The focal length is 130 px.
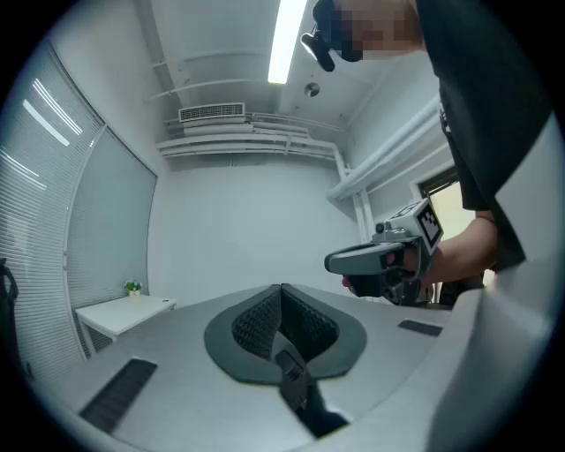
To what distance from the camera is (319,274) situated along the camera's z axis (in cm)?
199.2

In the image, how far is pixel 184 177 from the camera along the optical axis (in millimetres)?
1838

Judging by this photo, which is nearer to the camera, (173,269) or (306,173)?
(173,269)

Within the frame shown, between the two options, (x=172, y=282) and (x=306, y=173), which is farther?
(x=306, y=173)

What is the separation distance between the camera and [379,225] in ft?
0.685

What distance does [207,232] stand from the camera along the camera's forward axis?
1.754 m

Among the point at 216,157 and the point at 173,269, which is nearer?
the point at 173,269

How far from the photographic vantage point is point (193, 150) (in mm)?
1621

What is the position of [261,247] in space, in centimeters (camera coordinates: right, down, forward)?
(-30.2, 33.8, 188.8)

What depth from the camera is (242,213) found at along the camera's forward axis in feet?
6.341

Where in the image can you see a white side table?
(123, 317)

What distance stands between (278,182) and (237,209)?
81.6 cm

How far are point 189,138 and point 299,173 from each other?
6.121ft

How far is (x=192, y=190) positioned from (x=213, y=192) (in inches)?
13.58

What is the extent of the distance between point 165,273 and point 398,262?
7.730 feet

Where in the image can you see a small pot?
(132, 289)

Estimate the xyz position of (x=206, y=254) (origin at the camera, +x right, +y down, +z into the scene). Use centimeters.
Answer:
(-106.7, 42.6, 168.7)

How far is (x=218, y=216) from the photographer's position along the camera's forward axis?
1840 mm

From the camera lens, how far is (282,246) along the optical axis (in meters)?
1.958
